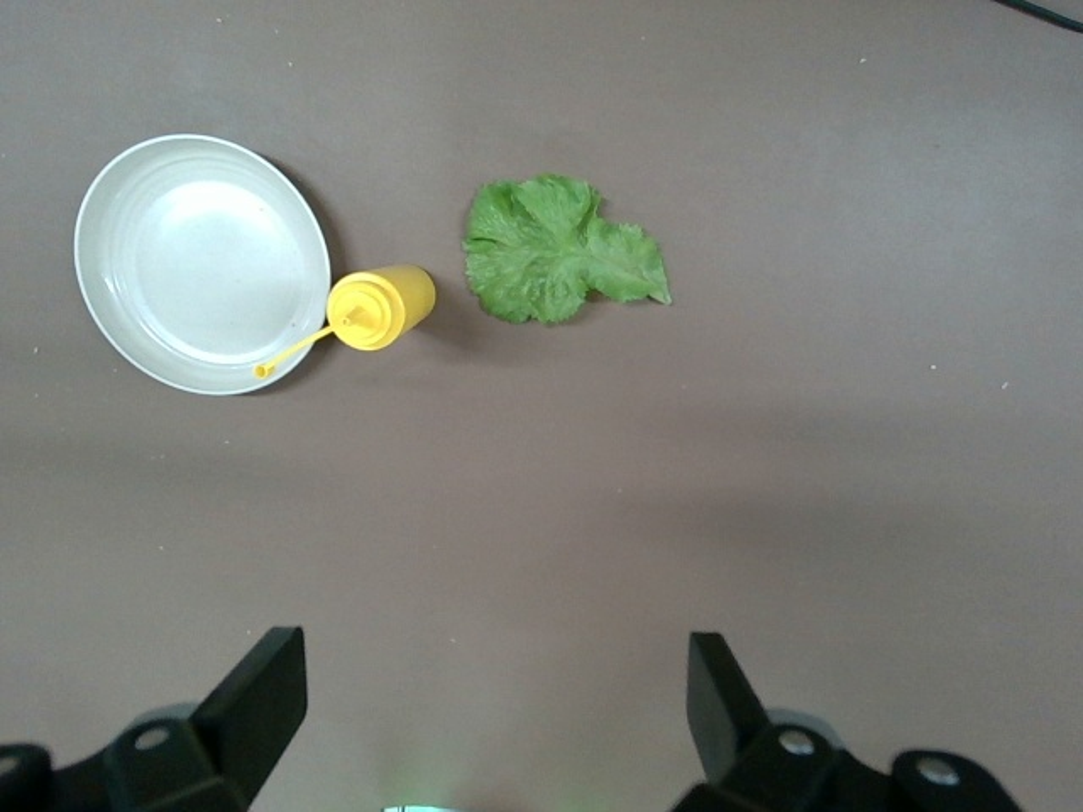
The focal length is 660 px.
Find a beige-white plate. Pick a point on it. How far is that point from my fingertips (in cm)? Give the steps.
Where the fingertips would meet: at (502, 647), depth ≈ 16.4 cm
Beige-white plate: at (200, 263), depth ≈ 52.1 cm
Ahead = object depth - fingertip depth = 52.1 - 16.4 = 35.7 cm
Right of the fingertips ≈ -26.6 cm
Down from the fingertips ≈ -17.7 cm
Distance = √(ahead² + right² + down²) = √(35.7² + (-26.6)² + (-17.7)²) = 47.9 cm
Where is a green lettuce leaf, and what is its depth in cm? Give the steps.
Position in the image: (559, 256)
Edge pixels: (465, 263), (643, 231)
Apparent size = √((643 - 465)² + (263 - 231)²) = 181 px
Actual size ≈ 14.3 cm
Depth = focal length × actual size / apparent size = 660 × 14.3 / 181 = 52.1 cm
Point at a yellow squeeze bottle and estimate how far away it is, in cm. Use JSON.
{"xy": [381, 308], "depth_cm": 38.8}
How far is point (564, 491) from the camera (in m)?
0.574
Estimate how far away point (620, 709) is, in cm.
62.8
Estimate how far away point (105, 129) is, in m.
0.503
